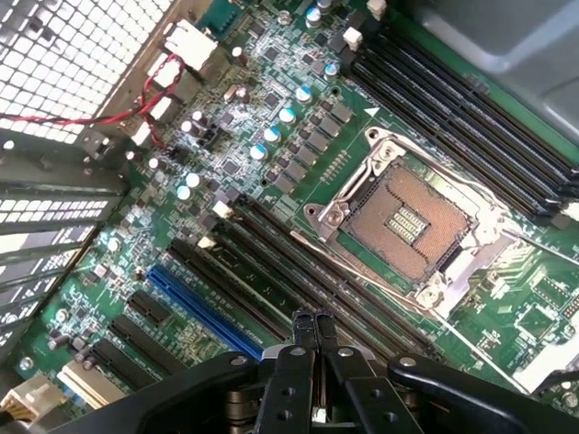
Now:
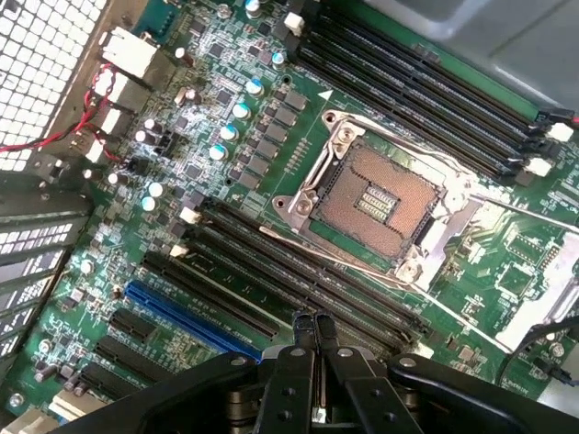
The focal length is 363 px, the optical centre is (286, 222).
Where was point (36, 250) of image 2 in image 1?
[71, 221]
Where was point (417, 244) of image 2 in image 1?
[442, 271]
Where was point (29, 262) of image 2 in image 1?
[60, 232]
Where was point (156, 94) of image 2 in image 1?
[207, 87]
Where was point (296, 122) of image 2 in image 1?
[339, 134]
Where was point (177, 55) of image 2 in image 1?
[234, 54]
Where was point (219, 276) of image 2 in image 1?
[242, 273]
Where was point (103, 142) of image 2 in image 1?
[152, 127]
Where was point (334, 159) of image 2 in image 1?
[372, 175]
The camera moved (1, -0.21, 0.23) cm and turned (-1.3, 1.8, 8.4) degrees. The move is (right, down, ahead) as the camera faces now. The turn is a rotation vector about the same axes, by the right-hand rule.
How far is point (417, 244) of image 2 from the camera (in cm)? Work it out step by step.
Match in image 1: (442, 271)
Lens distortion: small
Without the rotation = (442, 271) rotated by (1.3, -1.8, -8.4) degrees = (433, 240)
Parallax in x = 433 - 417 = 16 px
Pixels from centre = 433 - 286 = 147 px
Depth = (focal length * move right - pixels from centre * move ahead) / parallax = (363 * 1 - 147 * 0.23) / 16 = (363 - 33.81) / 16 = 329.19 / 16 = 20.6 cm
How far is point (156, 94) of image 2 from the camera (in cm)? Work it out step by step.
Match in image 1: (207, 87)
Lens distortion: small
Without the rotation = (207, 87) rotated by (1.3, -1.8, -8.4) degrees = (174, 91)
Parallax in x = 174 - 156 = 18 px
Pixels from centre = 174 - 286 = -112 px
Depth = (focal length * move right - pixels from centre * move ahead) / parallax = (363 * 1 - (-112) * 0.23) / 18 = (363 - (-25.76)) / 18 = 388.76 / 18 = 21.6 cm
